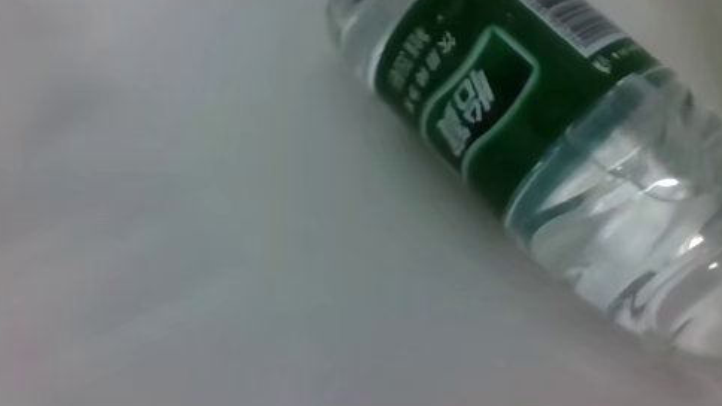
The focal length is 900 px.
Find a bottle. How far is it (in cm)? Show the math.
Position in the image: (615, 176)
Edge pixels: (542, 263), (694, 98)
Size in the image = sqrt((694 - 542)**2 + (263 - 98)**2) = 224 px
Actual size ~ 5.6 cm
Distance = focal length * actual size / size in the image = 900 * 5.6 / 224 = 22.5 cm
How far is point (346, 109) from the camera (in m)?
0.291
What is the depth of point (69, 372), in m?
0.263
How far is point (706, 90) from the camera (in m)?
0.286
